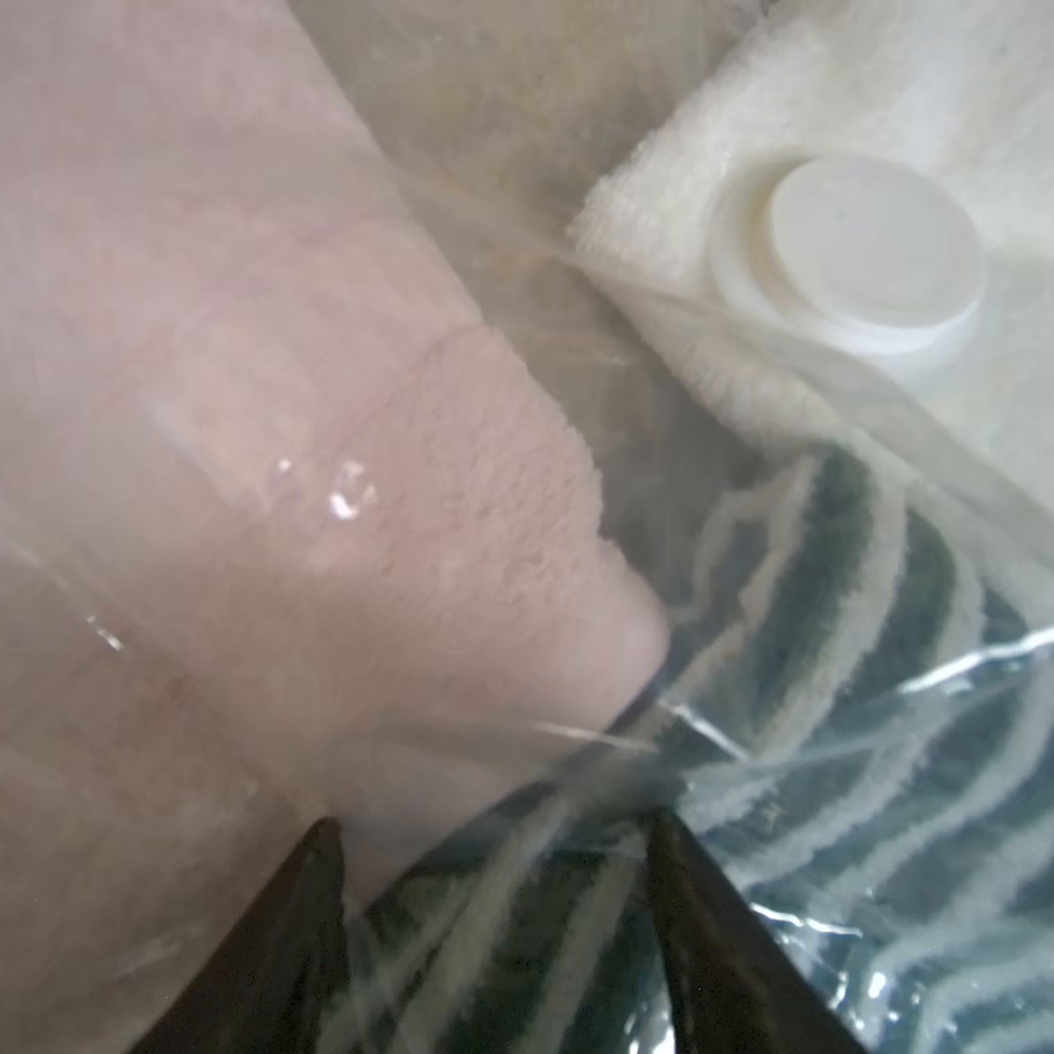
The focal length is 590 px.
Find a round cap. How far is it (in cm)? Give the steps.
Location: (877, 250)
Edge pixels: (768, 231), (984, 258)
Size in the image = √((984 - 768)² + (258 - 231)²) = 218 px
Real size ≈ 4.0 cm
Distance from the camera = focal length · real size / size in the image = 590 · 4.0 / 218 = 10.8 cm
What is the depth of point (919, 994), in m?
0.100
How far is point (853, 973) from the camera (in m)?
0.100
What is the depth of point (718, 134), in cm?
11.4
